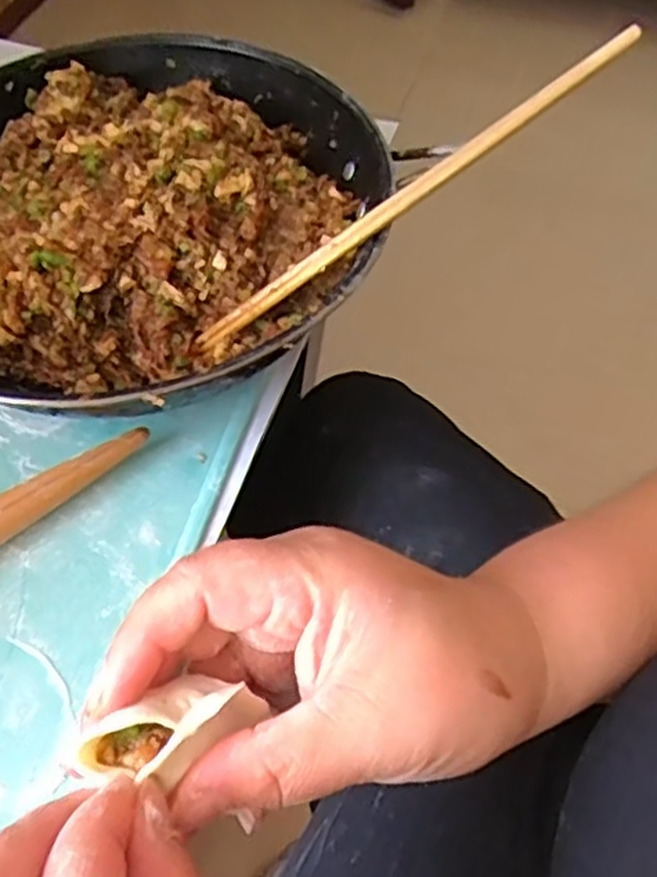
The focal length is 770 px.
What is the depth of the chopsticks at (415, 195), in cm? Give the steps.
Edges: (200, 350), (639, 26)
Physical size ≈ 28.4 cm
Size in pixels = √((639 - 200)² + (350 - 26)²) = 546 px
Distance = focal length × physical size / size in pixels = 770 × 28.4 / 546 = 40.1 cm
